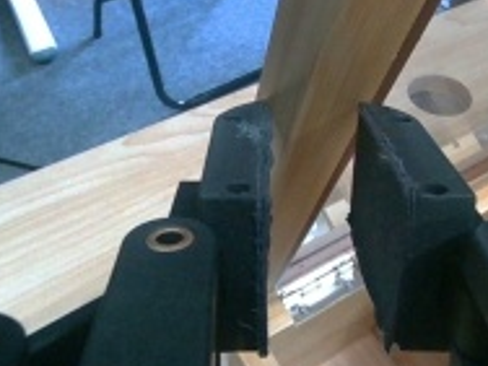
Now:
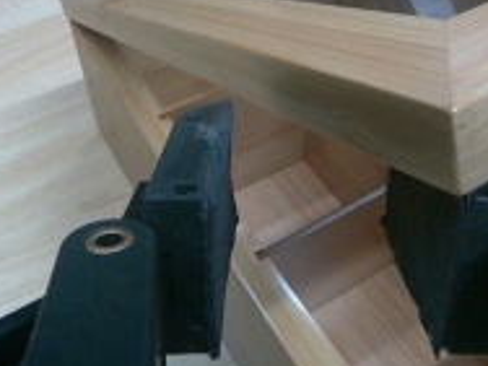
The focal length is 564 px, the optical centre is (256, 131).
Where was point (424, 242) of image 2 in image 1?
on the gripper
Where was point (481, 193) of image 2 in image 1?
on the gripper
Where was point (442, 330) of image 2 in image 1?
on the gripper
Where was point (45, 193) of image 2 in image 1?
out of view
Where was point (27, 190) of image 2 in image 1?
out of view
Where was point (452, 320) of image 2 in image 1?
on the gripper
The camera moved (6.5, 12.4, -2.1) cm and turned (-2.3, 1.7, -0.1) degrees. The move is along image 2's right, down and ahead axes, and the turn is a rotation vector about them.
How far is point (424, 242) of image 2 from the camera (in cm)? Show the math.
In image 1: it moves with the camera, so can't triangulate
Estimated depth: about 8.9 cm
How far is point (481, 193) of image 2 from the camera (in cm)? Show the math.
In image 1: it moves with the camera, so can't triangulate
Estimated depth: about 7.6 cm
